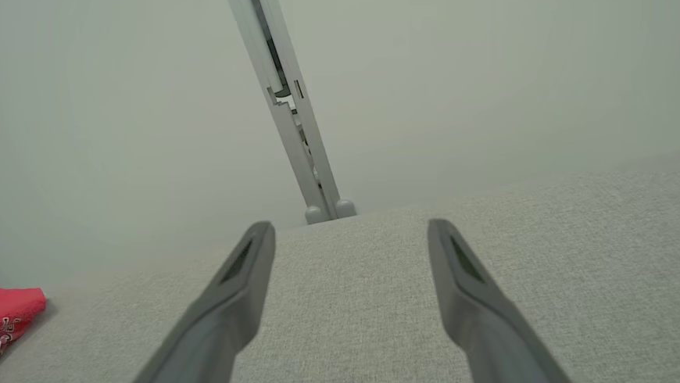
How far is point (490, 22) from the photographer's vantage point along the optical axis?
2.112 ft

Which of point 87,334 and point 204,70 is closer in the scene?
point 87,334

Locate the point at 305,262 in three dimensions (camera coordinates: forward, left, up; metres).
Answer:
(0.396, 0.035, -0.073)

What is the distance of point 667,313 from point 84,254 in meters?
1.104

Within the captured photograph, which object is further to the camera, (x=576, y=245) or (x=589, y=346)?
(x=576, y=245)

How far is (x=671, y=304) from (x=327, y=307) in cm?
23.3

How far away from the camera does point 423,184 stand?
781 millimetres

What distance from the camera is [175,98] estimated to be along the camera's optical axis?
0.757 m

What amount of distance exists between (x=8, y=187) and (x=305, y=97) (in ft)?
2.452

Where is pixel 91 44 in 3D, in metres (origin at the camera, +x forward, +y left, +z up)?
(0.727, 0.472, 0.278)

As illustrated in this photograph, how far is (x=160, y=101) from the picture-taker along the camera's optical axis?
2.501 feet

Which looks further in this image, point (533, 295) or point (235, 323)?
point (533, 295)

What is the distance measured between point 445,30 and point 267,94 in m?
0.336

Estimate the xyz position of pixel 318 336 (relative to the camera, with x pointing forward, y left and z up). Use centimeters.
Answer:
(29.2, 1.6, -11.1)

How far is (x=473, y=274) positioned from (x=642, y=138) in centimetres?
80.4

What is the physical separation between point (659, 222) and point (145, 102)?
813 mm

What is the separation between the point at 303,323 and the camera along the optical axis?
30.9cm

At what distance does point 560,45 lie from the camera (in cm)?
64.7

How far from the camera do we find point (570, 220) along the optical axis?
338 millimetres

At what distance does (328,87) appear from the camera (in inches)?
28.33

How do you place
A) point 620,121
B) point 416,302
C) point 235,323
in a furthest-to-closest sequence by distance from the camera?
point 620,121, point 416,302, point 235,323

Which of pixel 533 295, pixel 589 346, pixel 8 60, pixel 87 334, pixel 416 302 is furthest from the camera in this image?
pixel 8 60

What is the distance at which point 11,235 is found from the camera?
0.946m
